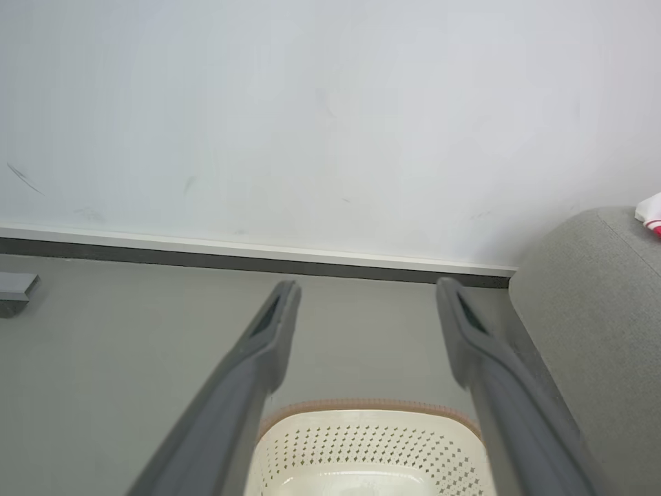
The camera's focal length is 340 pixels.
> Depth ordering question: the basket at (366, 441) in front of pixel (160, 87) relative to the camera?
Yes.
